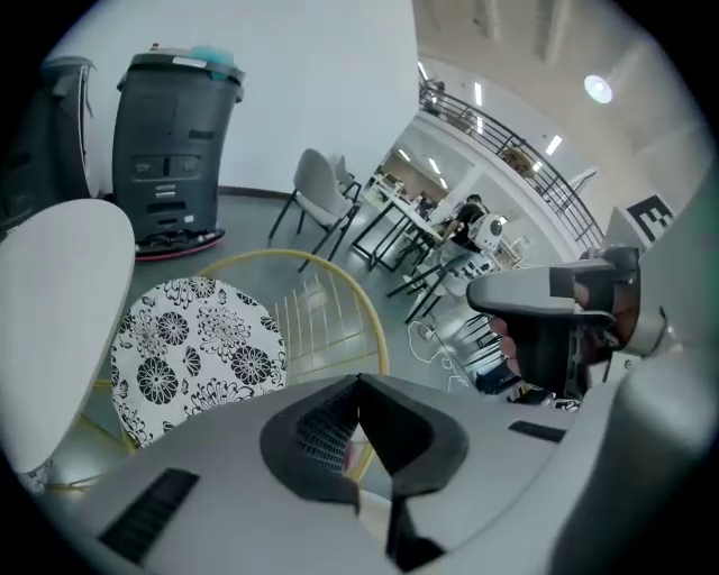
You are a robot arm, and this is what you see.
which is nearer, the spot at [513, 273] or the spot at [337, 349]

The spot at [513, 273].

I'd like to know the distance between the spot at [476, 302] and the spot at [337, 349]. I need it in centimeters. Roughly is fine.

Approximately 100 cm.

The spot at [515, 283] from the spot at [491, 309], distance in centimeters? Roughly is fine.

Approximately 3 cm.

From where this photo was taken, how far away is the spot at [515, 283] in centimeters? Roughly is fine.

Approximately 10 cm.

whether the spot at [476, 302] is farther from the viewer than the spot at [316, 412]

Yes.

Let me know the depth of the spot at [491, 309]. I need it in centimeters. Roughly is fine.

Approximately 10 cm.

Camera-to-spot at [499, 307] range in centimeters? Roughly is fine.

Approximately 10 cm.

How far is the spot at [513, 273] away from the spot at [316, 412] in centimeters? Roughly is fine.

Approximately 15 cm.

